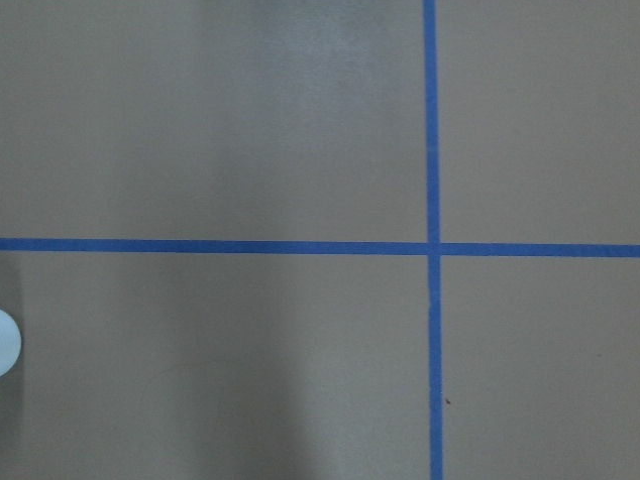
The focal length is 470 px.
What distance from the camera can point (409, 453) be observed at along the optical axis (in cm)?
36.5

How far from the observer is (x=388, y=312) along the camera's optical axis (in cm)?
36.8

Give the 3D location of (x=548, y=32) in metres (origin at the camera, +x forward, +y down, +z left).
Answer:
(0.376, -0.169, -0.186)

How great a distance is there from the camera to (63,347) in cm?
36.5

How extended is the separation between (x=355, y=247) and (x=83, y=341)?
226 mm

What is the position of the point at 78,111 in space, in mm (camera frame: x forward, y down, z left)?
(372, -103, 193)

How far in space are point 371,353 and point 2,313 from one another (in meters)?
0.29

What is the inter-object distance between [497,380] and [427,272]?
0.333ft

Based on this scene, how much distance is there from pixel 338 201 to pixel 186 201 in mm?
121

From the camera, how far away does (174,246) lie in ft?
1.21

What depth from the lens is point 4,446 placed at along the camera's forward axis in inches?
14.27

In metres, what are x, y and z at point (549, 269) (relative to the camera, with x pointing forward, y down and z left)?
(0.371, 0.024, -0.183)

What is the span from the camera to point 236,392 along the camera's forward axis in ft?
1.20

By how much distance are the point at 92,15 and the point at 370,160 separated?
253 millimetres

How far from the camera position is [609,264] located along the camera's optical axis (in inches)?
14.65

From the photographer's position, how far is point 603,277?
37.2 centimetres

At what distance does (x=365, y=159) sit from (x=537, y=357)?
8.20 inches

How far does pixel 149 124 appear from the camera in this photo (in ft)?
1.22
